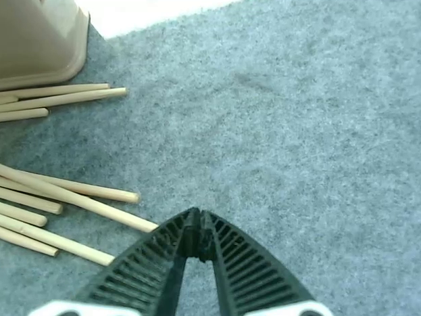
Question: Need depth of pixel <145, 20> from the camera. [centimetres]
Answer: approx. 22.0 cm

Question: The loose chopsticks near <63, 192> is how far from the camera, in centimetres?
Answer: approx. 16.9 cm

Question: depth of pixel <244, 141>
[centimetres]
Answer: approx. 17.7 cm

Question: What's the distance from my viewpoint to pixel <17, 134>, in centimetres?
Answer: approx. 19.4 cm

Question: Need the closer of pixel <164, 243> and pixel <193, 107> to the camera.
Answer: pixel <164, 243>

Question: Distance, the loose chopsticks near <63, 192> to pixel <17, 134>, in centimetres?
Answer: approx. 5.8 cm

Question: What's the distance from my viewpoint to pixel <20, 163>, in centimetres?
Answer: approx. 18.6 cm

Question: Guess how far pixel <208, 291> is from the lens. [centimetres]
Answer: approx. 14.9 cm

